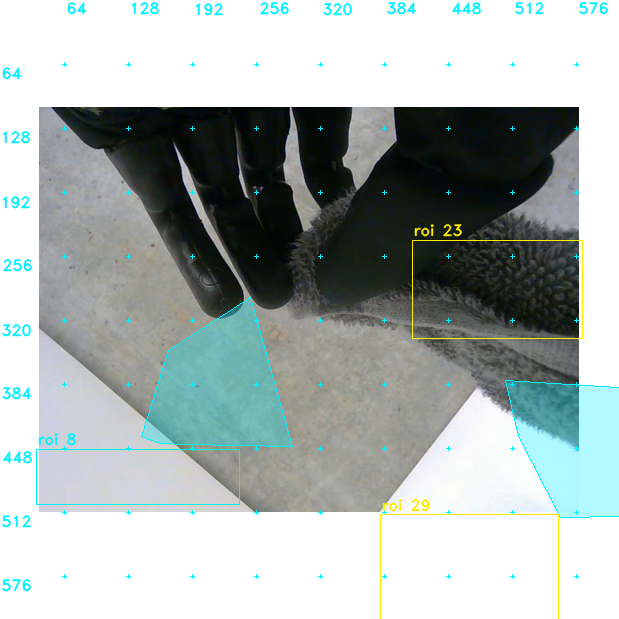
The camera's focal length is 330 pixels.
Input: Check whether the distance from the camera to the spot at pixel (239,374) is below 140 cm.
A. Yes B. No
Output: A.
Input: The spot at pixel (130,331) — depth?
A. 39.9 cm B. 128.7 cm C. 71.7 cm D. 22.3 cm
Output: C.
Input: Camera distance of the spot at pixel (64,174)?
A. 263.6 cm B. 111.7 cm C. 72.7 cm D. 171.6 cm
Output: C.
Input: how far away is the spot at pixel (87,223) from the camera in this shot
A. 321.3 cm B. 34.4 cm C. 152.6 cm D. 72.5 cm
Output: D.
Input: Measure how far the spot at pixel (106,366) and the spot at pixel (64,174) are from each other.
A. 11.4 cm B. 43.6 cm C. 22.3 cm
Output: B.
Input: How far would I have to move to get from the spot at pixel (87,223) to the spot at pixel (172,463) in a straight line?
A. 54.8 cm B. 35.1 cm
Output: A.
